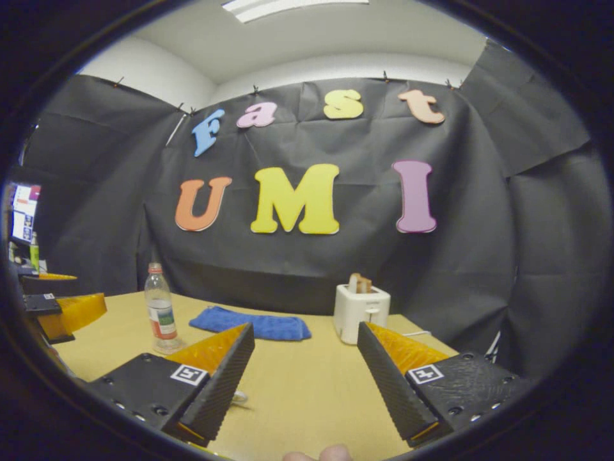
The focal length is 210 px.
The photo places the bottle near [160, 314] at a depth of 30.9 cm.
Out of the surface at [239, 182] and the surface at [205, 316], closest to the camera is the surface at [205, 316].
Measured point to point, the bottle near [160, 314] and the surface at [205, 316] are 25.5 cm apart.
